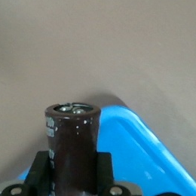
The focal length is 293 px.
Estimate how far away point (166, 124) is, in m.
0.373
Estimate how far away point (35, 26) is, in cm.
34.3
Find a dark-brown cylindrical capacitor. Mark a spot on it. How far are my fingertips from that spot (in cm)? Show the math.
Where the fingertips would meet: at (73, 179), depth: about 16.4 cm
Dark-brown cylindrical capacitor: at (72, 165), depth: about 14.4 cm
Ahead = object depth - fingertip depth = 14.4 - 16.4 = -2.0 cm
Right of the fingertips: about 0.1 cm
Down from the fingertips: about -1.5 cm
Distance = sqrt(ahead^2 + right^2 + down^2) = sqrt((-2.0)^2 + 0.1^2 + (-1.5)^2) = 2.5 cm
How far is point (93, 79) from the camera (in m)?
0.357
